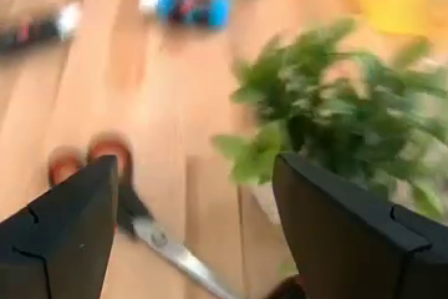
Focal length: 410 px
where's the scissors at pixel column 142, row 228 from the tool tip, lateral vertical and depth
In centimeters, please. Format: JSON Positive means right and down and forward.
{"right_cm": -2.9, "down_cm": 14.8, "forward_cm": 17.2}
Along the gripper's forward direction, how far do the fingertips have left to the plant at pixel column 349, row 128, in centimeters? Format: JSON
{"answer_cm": 11.5}
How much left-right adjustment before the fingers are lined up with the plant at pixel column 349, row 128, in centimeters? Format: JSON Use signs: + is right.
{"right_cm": 9.3}
